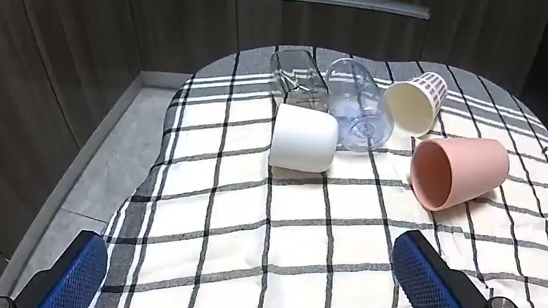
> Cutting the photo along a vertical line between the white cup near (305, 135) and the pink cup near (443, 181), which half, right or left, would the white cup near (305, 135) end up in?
left
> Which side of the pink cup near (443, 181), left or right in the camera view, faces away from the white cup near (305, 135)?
right
